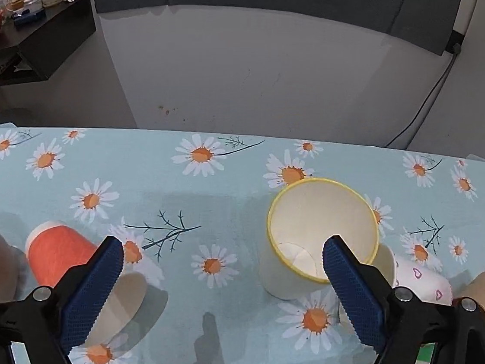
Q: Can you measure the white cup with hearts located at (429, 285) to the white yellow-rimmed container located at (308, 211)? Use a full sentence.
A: The white cup with hearts located at (429, 285) and the white yellow-rimmed container located at (308, 211) are 122 millimetres apart.
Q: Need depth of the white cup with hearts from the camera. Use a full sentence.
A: In this image, the depth of the white cup with hearts is roughly 145 millimetres.
